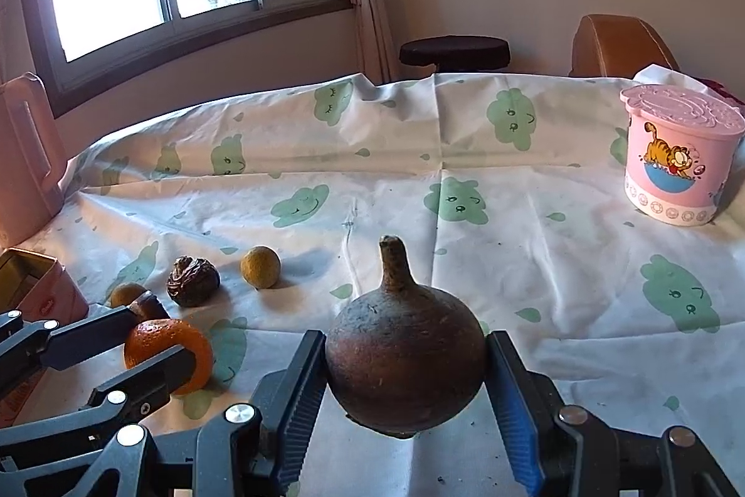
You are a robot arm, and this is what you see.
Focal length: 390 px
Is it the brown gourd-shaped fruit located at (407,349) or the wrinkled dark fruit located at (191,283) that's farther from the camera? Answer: the wrinkled dark fruit
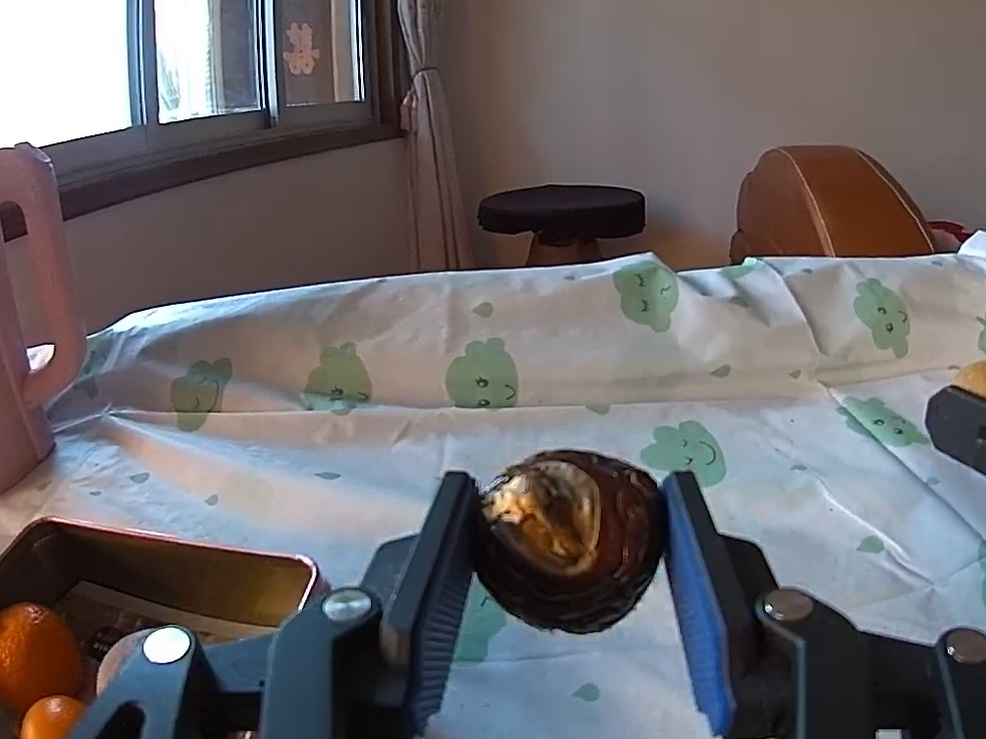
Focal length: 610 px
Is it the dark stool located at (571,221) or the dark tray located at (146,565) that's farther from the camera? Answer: the dark stool
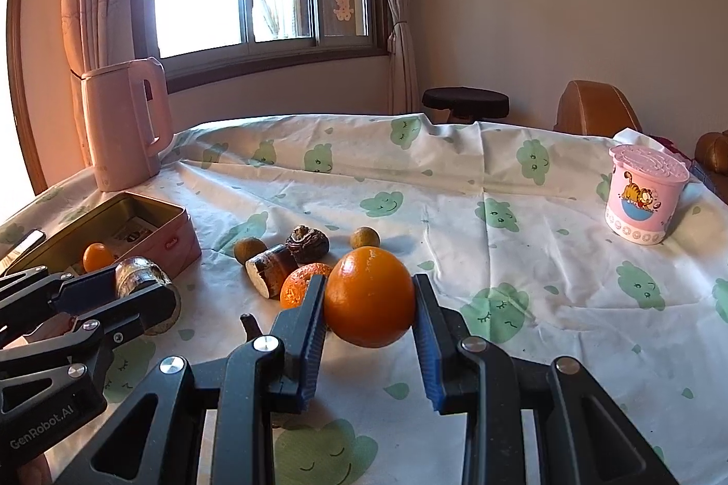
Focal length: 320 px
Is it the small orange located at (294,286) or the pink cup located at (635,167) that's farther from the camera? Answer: the pink cup
